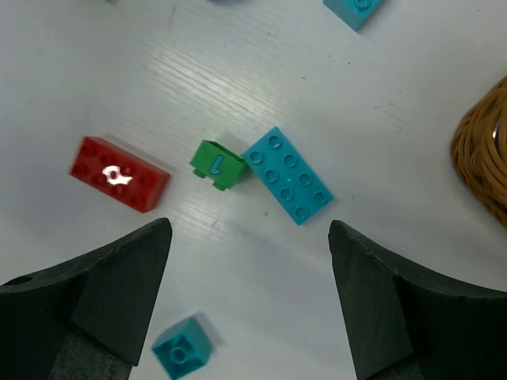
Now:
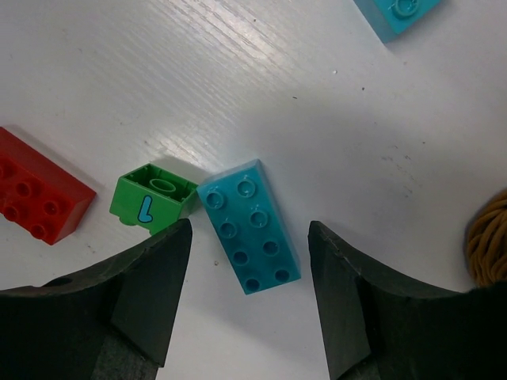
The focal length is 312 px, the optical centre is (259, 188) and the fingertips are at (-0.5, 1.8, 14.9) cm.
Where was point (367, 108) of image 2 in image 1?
[355, 76]
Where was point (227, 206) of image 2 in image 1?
[265, 159]
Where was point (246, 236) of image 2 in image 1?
[287, 176]
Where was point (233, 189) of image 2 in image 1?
[266, 145]
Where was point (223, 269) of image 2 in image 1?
[274, 215]
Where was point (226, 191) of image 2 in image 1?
[261, 148]
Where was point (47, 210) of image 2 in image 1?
[141, 182]
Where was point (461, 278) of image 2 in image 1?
[455, 186]
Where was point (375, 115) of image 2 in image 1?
[361, 80]
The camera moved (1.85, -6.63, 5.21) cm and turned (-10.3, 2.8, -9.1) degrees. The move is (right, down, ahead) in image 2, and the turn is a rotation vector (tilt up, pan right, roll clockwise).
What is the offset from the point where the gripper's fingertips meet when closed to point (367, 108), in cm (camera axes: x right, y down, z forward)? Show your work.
Same point in image 1: (355, 76)
Lens distortion: small
Without the rotation = (355, 76) rotated by (10.3, -2.8, 9.1) degrees = (368, 27)
Parallax in y = 27 - 108 = -81 px
Pixels from centre = 27 - 188 = -161 px
Depth = (focal length * move down - pixels from centre * move ahead) / parallax = (312 * (-6.63) - (-161) * 5.21) / (-81) = (-2068.56 - (-838.81)) / (-81) = -1229.75 / (-81) = 15.2 cm
Right of the camera = (x - centre x) * depth / focal length = (367 - 259) * 15.2 / 312 = 5.3 cm
Down from the camera = (y - centre y) * depth / focal length = (108 - 188) * 15.2 / 312 = -3.9 cm
Offset = (right, down, depth) - fingertips = (5.3, -3.9, 15.2) - (-0.5, 1.8, 14.9) = (5.8, -5.7, 0.3) cm
Between the fingers? no
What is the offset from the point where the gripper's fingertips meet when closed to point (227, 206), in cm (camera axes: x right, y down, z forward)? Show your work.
Same point in image 1: (265, 159)
Lens distortion: small
Without the rotation = (265, 159) rotated by (10.3, -2.8, 9.1) degrees = (259, 101)
Parallax in y = 101 - 206 = -105 px
Pixels from centre = 101 - 188 = -87 px
Depth = (focal length * move down - pixels from centre * move ahead) / parallax = (312 * (-6.63) - (-87) * 5.21) / (-105) = (-2068.56 - (-453.27)) / (-105) = -1615.29 / (-105) = 15.4 cm
Right of the camera = (x - centre x) * depth / focal length = (227 - 259) * 15.4 / 312 = -1.6 cm
Down from the camera = (y - centre y) * depth / focal length = (206 - 188) * 15.4 / 312 = 0.9 cm
Offset = (right, down, depth) - fingertips = (-1.6, 0.9, 15.4) - (-0.5, 1.8, 14.9) = (-1.1, -0.9, 0.5) cm
Between the fingers? maybe
